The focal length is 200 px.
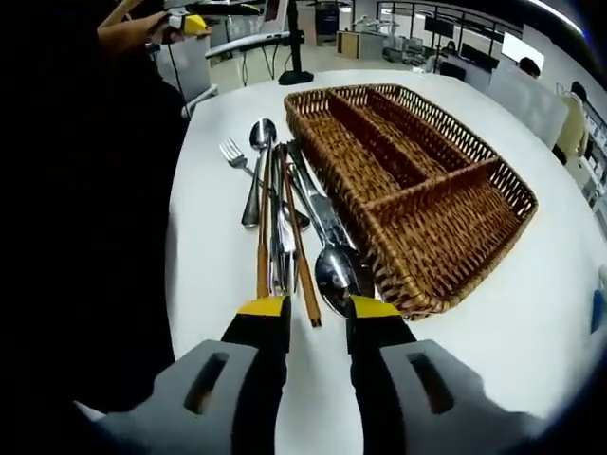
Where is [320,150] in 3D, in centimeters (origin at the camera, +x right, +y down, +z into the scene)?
(0.7, -6.5, 20.5)

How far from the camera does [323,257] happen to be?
173 mm

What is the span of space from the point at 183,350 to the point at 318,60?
198.08 inches

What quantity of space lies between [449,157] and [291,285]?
24.9 centimetres

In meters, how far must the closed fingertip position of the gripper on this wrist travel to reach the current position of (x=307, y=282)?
0.036

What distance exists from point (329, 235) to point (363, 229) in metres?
0.042

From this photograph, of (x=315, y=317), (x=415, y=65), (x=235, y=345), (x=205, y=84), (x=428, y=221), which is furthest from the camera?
(x=415, y=65)

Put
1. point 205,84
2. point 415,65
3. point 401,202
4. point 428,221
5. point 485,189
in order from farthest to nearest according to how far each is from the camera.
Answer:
point 415,65, point 205,84, point 485,189, point 428,221, point 401,202

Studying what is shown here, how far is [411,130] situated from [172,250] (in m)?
0.369

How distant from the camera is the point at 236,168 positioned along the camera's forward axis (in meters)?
0.261

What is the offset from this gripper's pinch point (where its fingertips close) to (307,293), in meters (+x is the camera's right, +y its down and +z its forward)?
(-0.016, 0.011, 0.025)

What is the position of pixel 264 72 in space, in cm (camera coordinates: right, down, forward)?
(-95.9, -269.1, 311.2)

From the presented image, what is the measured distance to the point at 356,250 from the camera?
0.577ft

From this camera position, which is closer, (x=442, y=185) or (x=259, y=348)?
(x=259, y=348)

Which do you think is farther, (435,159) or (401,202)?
(435,159)

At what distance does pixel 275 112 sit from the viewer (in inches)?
14.33

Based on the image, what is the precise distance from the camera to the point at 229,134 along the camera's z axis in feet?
1.057

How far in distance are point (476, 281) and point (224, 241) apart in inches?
8.98

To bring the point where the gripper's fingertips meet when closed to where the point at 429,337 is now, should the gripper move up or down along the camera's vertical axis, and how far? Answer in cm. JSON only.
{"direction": "down", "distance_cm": 5.3}

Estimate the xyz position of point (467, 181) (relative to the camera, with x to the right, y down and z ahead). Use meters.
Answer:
(0.191, -0.037, 0.194)

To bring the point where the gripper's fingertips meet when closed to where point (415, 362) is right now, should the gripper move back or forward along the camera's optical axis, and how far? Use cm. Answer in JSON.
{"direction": "back", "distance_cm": 7.8}

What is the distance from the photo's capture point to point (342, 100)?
28.0 cm

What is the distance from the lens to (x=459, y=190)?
20.4 centimetres

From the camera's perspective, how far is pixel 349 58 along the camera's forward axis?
3.861 metres

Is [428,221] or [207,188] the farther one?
[207,188]

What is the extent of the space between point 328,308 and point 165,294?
0.168 m

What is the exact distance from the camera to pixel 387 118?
12.29 inches
